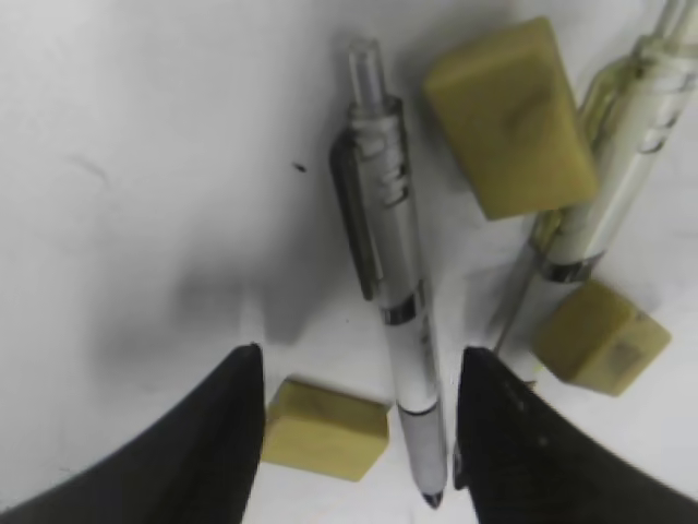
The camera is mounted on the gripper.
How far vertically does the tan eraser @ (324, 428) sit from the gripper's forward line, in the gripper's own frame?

1.0 inches down

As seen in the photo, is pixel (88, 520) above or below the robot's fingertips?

Below

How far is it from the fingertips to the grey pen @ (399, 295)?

Roughly 1.0 inches

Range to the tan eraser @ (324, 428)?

Roughly 5.8 inches

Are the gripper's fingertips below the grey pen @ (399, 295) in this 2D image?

Yes

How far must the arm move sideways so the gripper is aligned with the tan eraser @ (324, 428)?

0.4 inches left

